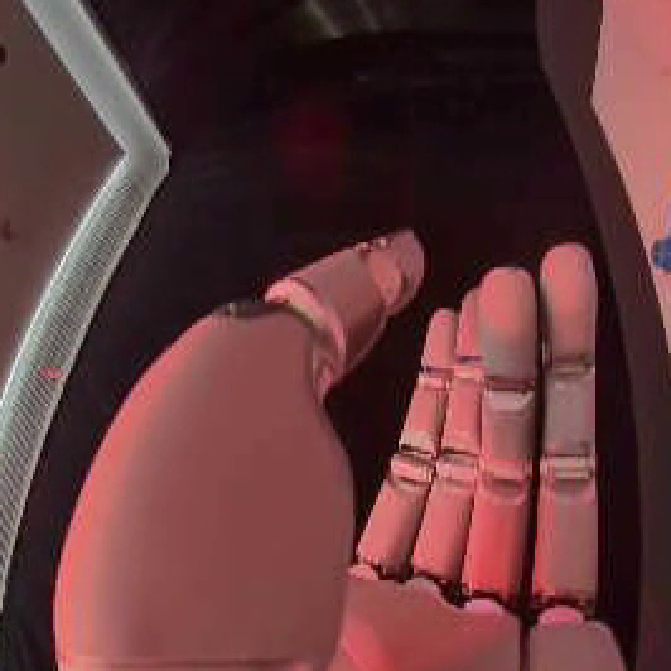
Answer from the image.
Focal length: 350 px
> From where this photo was taken, how far away is the spot at pixel (321, 61)?
I'd say 1062 millimeters.
> Taking 550 millimeters as the threshold, is the spot at pixel (435, 198) beyond it from the camera?
yes
> Give me the depth of the spot at pixel (79, 157).
1100 millimeters, roughly.
